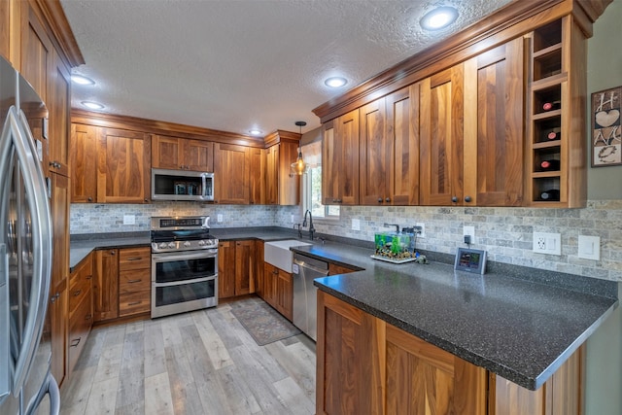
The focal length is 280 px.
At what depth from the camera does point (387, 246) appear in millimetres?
2262

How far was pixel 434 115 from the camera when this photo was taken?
180 cm

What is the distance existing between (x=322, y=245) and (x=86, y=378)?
2.27 metres

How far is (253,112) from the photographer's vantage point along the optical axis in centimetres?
306

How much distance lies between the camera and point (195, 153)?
375cm

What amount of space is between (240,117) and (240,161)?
97 centimetres

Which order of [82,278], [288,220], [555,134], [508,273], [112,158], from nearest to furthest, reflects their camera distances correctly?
1. [555,134]
2. [508,273]
3. [82,278]
4. [112,158]
5. [288,220]

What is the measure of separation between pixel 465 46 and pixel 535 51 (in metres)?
0.38

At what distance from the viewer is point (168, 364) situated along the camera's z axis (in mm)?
2330

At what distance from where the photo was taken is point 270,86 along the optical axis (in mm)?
2400

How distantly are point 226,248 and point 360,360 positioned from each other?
2766 mm

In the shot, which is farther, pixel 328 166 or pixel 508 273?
pixel 328 166

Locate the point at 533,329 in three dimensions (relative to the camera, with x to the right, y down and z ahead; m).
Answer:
(0.80, 0.44, 1.00)

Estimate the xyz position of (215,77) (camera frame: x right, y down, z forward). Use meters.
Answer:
(-0.77, -1.04, 2.22)

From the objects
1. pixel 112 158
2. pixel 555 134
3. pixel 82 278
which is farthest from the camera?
pixel 112 158

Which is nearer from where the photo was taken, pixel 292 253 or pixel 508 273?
pixel 508 273

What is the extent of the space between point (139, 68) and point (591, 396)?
11.1ft

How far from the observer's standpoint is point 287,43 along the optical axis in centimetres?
175

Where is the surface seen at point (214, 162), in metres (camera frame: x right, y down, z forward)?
(-1.36, -0.63, 3.89)

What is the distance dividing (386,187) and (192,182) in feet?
8.93

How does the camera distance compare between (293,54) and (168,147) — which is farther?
(168,147)

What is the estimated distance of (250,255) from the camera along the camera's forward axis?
12.8 feet

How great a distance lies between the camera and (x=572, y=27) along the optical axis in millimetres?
1260
